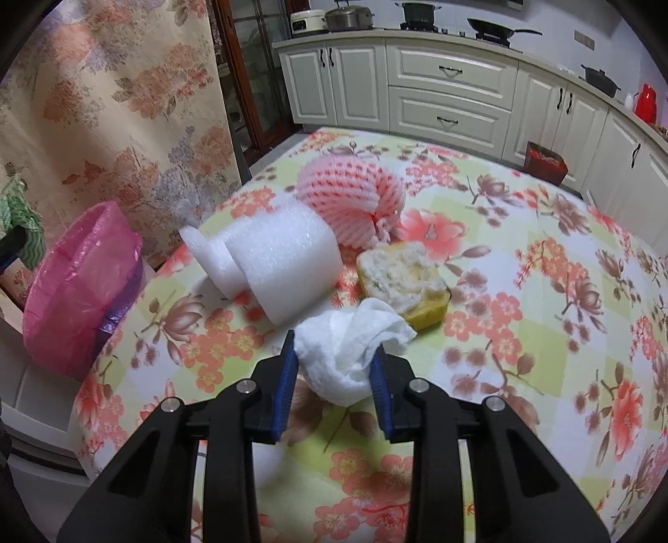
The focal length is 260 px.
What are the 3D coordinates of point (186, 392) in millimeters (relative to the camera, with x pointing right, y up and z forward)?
(-117, -95, 167)

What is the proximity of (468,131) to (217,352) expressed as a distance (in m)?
1.590

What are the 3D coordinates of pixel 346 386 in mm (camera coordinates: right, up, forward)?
(6, -49, 104)

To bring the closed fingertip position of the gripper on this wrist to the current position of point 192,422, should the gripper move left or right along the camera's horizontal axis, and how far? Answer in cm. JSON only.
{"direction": "left", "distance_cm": 4.5}

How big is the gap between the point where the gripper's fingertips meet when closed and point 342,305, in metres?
0.070

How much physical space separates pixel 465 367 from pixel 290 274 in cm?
13.5

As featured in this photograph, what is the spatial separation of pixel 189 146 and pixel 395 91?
50.95 inches

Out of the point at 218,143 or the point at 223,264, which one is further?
the point at 218,143

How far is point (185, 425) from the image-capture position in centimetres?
6.1

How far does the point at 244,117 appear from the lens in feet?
5.018

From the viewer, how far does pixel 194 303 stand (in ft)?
0.717

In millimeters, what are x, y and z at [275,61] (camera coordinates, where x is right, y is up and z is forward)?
(-423, 1589, 1390)

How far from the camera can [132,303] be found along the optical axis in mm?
230

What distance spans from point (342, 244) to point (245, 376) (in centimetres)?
13.2

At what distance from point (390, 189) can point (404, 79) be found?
4.707ft

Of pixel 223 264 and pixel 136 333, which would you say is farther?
pixel 136 333

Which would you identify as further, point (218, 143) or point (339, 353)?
point (218, 143)

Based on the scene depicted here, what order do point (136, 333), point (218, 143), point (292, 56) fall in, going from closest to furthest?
1. point (136, 333)
2. point (218, 143)
3. point (292, 56)

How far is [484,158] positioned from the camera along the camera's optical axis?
1242 mm

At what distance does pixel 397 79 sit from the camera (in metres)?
1.131

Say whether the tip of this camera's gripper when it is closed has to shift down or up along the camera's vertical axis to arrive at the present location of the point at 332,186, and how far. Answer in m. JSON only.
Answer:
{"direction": "up", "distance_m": 0.104}

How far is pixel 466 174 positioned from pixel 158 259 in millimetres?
577

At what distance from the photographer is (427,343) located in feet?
0.556

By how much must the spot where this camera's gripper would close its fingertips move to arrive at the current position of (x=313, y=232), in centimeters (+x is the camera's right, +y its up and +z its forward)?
(-1.3, 6.3, 3.5)

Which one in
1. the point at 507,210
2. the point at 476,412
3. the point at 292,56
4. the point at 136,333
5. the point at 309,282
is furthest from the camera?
the point at 292,56

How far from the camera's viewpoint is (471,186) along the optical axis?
0.266 metres

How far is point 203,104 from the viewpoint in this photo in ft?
1.386
